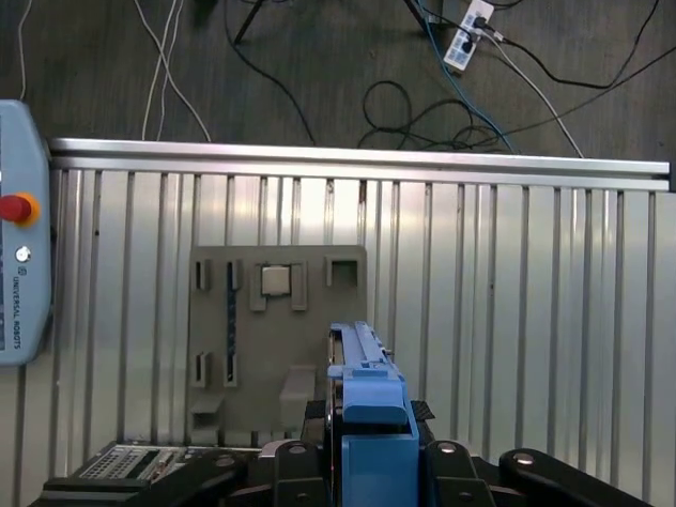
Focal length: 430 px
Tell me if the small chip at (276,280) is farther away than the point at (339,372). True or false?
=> True
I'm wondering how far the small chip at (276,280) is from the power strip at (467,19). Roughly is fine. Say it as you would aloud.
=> One hundred twenty-six centimetres
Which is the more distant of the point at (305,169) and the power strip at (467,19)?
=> The power strip at (467,19)
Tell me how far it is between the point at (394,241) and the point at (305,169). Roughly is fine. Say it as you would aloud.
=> Fourteen centimetres
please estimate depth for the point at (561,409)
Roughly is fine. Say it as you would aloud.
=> Fifty-one centimetres
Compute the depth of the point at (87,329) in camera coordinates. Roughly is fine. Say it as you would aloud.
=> Fifty centimetres
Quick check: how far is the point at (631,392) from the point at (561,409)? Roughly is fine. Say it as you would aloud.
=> Nine centimetres
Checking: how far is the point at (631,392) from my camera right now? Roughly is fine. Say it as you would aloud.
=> Fifty-two centimetres
